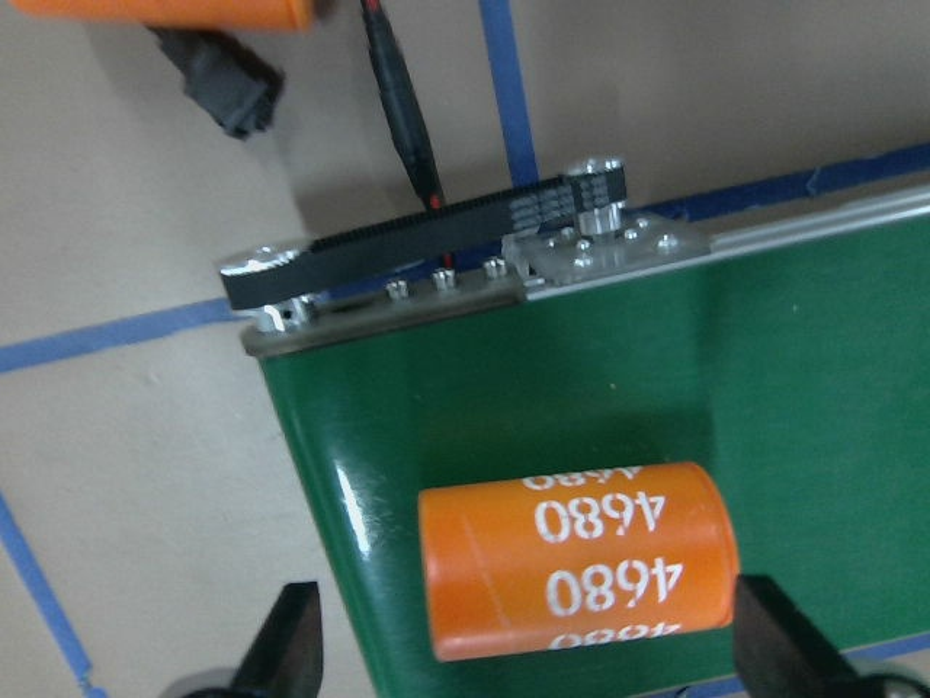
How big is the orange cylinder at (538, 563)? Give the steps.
Real span ≈ 8.4 cm
Endpoints: (424, 576), (735, 542)
Span in pixels = √((735 - 424)² + (576 - 542)²) = 313 px
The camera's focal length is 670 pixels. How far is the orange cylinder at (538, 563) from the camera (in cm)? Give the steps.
Distance = focal length × real span / span in pixels = 670 × 8.4 / 313 = 18.0 cm
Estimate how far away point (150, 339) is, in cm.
25.7
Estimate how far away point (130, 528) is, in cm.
28.5
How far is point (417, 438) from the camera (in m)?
0.200
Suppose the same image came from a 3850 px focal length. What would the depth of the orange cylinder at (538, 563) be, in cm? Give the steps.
Distance = focal length × real span / span in pixels = 3850 × 8.4 / 313 = 103.3 cm
